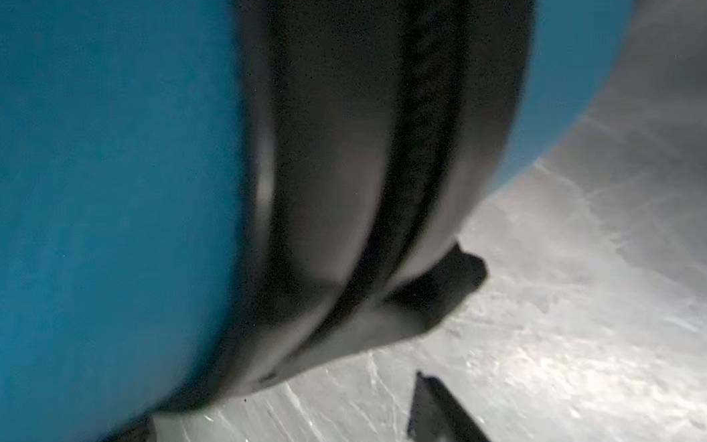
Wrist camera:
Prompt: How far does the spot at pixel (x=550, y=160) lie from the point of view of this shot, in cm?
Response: 13.9 cm

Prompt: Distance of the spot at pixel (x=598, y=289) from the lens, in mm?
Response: 142 mm

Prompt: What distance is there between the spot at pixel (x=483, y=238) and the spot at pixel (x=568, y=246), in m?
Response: 0.025 m

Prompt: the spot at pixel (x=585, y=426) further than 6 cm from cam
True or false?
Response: true

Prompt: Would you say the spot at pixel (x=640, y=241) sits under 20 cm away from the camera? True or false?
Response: true

